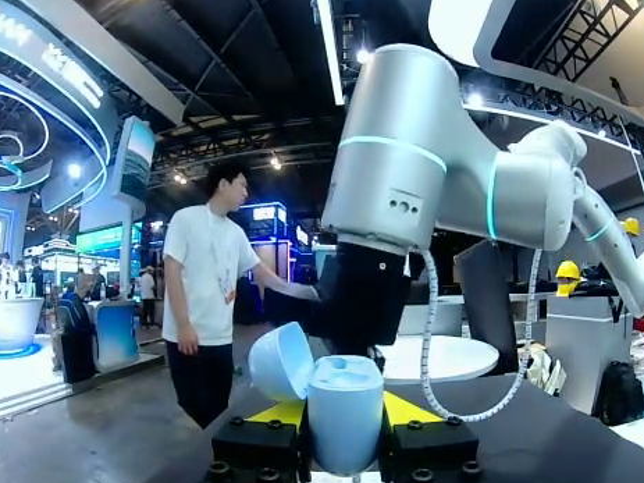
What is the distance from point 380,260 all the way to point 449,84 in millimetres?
166

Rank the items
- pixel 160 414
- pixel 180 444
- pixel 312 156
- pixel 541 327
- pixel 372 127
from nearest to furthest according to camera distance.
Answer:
pixel 372 127 < pixel 180 444 < pixel 160 414 < pixel 541 327 < pixel 312 156

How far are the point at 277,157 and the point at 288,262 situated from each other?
221.0 centimetres

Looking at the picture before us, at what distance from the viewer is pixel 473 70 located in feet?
9.385

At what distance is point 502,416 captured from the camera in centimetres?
36.7

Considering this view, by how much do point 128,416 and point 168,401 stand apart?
40.8 centimetres

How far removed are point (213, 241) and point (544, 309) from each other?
2.763 metres

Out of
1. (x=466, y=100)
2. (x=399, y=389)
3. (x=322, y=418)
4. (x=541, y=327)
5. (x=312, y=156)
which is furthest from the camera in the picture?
(x=312, y=156)

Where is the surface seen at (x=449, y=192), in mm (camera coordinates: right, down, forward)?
(112, -46, 241)

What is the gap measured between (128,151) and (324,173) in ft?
13.613

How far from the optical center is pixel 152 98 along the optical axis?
2869 mm

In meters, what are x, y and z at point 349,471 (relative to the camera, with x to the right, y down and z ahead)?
(0.008, 0.078, 0.077)

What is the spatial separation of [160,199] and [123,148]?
358.6 cm

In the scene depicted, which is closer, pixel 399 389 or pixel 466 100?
pixel 399 389

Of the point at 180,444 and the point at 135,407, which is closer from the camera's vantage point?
the point at 180,444

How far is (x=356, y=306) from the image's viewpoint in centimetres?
22.2

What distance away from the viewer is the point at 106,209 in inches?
130.48

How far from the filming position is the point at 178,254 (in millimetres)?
1157

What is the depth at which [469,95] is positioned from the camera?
9.564 feet

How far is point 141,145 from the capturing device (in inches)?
113.31

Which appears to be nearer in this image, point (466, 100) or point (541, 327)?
point (541, 327)

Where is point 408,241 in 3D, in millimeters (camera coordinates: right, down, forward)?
(64, -1, 214)

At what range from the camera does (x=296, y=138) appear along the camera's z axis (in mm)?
5711
